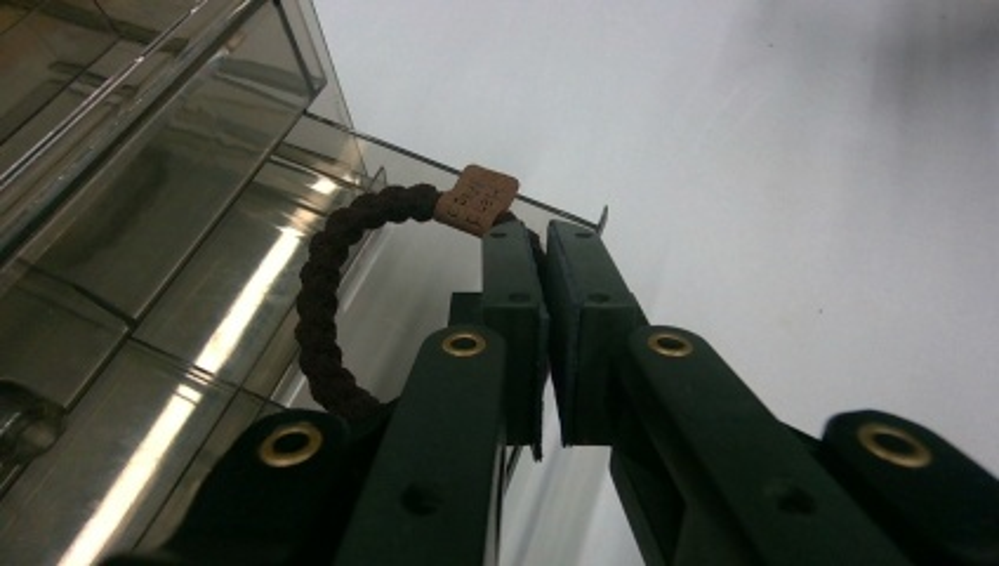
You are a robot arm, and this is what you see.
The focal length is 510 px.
| true width of the small brown tag | 11 mm |
| the small brown tag distance from lens | 103 mm |
